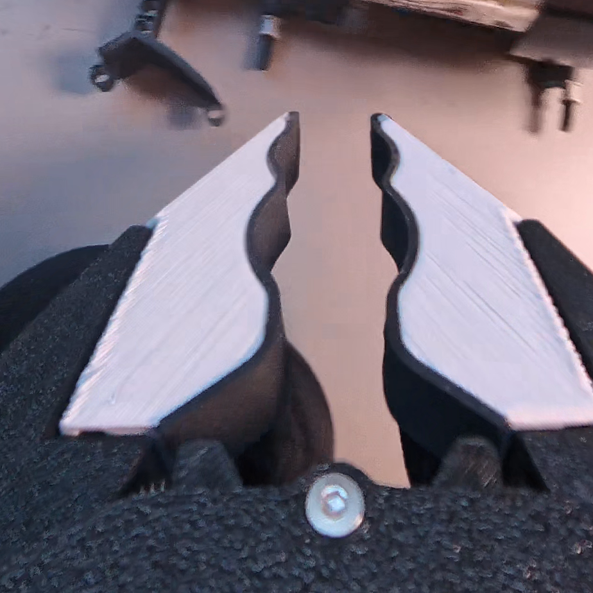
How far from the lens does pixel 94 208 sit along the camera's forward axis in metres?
0.184

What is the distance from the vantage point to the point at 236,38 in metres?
0.181

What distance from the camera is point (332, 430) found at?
184 mm

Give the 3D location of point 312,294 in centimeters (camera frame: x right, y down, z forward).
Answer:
(0.6, -0.3, 18.9)

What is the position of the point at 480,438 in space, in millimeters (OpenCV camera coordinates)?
(23, 17, 69)

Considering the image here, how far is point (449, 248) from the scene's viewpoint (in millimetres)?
88

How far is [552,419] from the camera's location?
0.219 ft

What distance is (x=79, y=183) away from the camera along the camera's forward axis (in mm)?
183

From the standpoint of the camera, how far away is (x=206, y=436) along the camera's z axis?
7.3cm

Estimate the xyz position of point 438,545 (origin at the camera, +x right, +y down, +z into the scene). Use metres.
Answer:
(0.014, 0.022, 0.055)

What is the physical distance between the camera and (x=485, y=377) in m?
0.071

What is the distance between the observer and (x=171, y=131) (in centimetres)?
18.3
